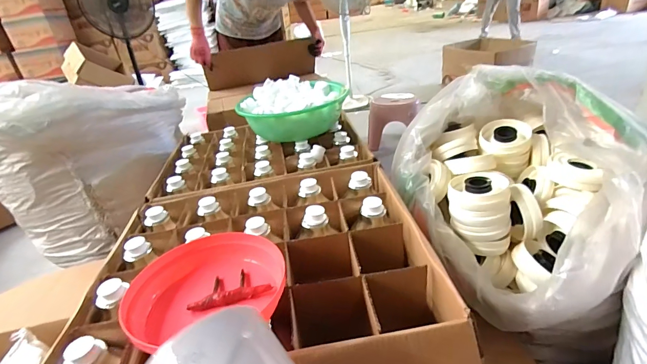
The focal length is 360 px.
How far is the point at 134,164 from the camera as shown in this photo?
1.282m

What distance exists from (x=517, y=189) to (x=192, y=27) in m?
1.461

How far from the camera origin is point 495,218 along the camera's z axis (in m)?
0.821

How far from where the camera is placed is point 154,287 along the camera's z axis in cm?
55.4

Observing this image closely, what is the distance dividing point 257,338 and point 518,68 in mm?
1001

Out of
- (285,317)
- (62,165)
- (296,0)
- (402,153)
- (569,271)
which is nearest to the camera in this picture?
(285,317)

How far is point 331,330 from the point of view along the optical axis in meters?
0.598

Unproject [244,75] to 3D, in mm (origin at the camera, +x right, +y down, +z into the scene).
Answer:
(-443, -598, 1994)

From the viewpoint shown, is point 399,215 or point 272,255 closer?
point 272,255

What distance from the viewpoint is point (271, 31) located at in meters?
1.940

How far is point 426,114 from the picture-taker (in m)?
1.040

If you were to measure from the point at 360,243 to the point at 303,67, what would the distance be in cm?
148.5

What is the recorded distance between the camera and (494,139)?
1.029 metres

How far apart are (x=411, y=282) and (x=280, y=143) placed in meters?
0.696

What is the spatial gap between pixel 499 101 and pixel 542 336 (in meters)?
0.628

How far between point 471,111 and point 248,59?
4.390 feet

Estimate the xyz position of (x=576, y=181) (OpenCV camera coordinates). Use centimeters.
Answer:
(59.5, -0.1, 83.6)

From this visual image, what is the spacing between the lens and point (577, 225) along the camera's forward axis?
71.1 cm

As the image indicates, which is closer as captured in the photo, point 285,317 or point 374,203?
point 285,317

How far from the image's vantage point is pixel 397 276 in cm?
59.1

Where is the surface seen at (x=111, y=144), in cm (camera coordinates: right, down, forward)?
(-71.0, -12.4, 119.1)

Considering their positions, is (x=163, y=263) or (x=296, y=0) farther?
(x=296, y=0)

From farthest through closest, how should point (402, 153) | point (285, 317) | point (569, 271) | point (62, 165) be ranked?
point (62, 165) > point (402, 153) > point (569, 271) > point (285, 317)
